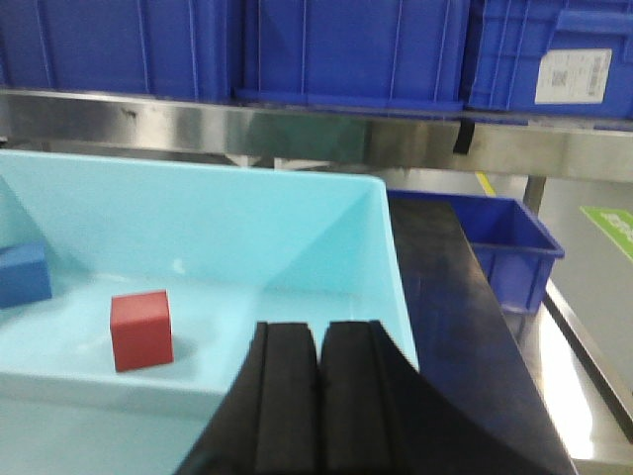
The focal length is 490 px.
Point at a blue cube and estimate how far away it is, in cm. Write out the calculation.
Location: (25, 281)
Opposite edges: (17, 246), (26, 302)
Span in pixels = sqrt((26 - 17)**2 + (302 - 246)**2) = 57 px
Real span ~ 4.3 cm
Distance from the camera = focal length * real span / span in pixels = 490 * 4.3 / 57 = 37.0 cm
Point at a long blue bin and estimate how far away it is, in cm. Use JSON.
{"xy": [586, 35], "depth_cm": 71.2}
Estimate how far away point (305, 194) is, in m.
0.377
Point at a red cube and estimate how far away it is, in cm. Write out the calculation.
Location: (139, 316)
Opposite edges: (136, 294), (145, 366)
Span in pixels = sqrt((145 - 136)**2 + (366 - 294)**2) = 73 px
Real span ~ 4.5 cm
Distance from the camera = focal length * real span / span in pixels = 490 * 4.5 / 73 = 30.2 cm
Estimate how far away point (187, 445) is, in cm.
17.8
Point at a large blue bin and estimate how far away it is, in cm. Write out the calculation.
Location: (377, 53)
Opposite edges: (245, 46), (462, 55)
Span in pixels = sqrt((462 - 245)**2 + (55 - 46)**2) = 217 px
Real span ~ 31.9 cm
Distance from the camera = focal length * real span / span in pixels = 490 * 31.9 / 217 = 72.0 cm
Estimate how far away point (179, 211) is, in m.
0.389
